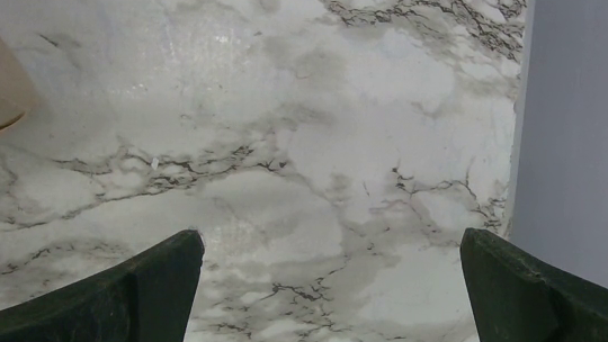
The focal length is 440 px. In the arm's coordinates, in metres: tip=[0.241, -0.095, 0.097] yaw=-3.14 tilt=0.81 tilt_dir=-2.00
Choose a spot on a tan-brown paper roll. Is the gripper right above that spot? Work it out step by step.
Tan-brown paper roll: pixel (5, 105)
Spot straight below the gripper: (267, 195)
Error right in the image ≈ -0.090 m
Error up in the image ≈ 0.043 m
Image right, in the arm's axes = (cos(yaw), sin(yaw)) = (cos(-3.14), sin(-3.14)) = (-1.000, -0.002)
Image up, in the arm's axes = (-sin(yaw), cos(yaw)) = (0.002, -1.000)
Move = error right × image right + error up × image up = -0.090 × (-1.000, -0.002) + 0.043 × (0.002, -1.000) = (0.090, -0.043) m
New position = tip + move = (0.241, -0.095) + (0.090, -0.043) = (0.331, -0.138) m
Length of the move = √(0.090² + (-0.043)²) = 0.100 m
Lined up (within 0.02 m)? 0.100 ≥ 0.02, so no
